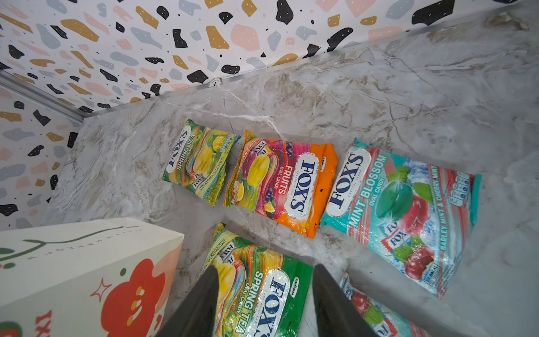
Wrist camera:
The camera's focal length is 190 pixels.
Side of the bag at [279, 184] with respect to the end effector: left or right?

right

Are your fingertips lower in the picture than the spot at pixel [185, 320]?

no

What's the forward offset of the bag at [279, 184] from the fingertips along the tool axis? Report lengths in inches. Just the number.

7.4

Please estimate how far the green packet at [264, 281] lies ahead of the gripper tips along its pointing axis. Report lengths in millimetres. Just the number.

104

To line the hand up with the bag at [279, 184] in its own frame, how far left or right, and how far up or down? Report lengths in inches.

right 1.0 / down 2.6

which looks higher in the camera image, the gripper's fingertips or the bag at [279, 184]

the bag at [279, 184]

